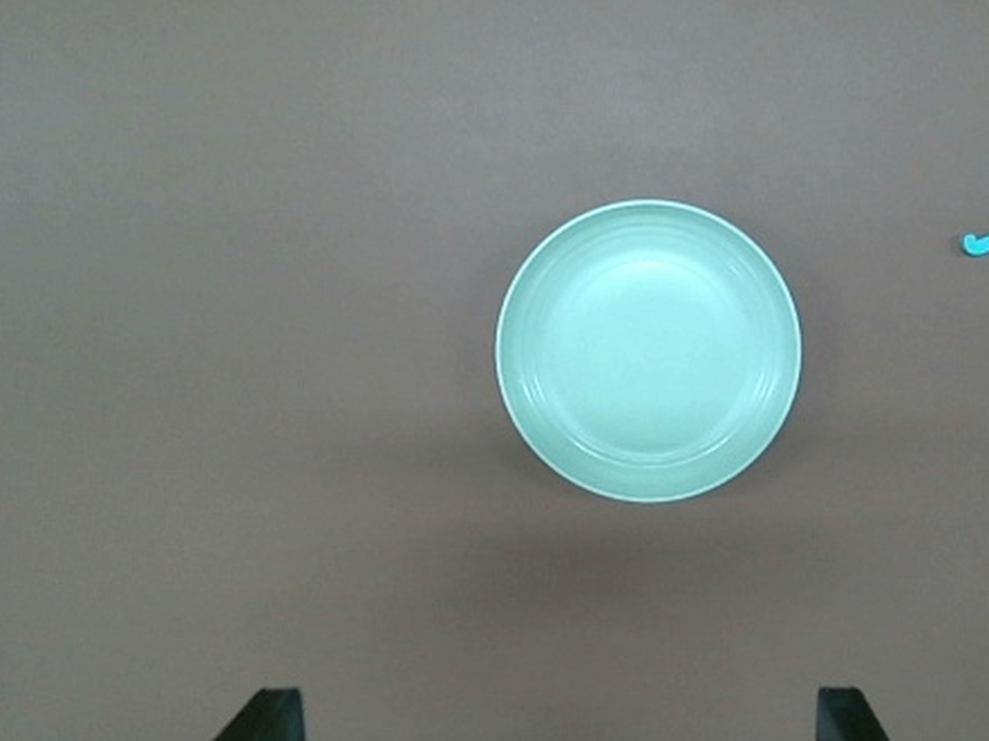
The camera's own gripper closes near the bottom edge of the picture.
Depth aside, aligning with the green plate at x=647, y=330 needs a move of 30 mm right and 58 mm up.
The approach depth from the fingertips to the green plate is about 423 mm.
